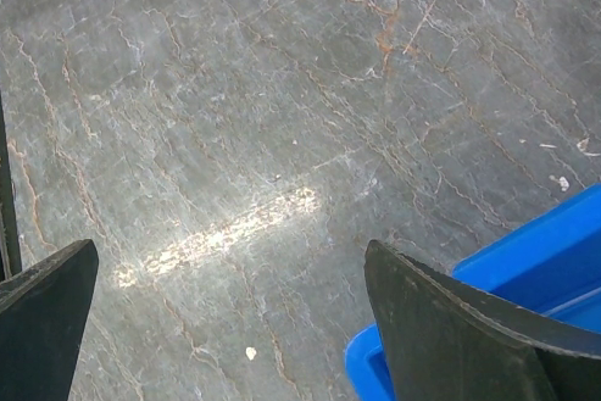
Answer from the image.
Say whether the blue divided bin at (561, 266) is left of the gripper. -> no
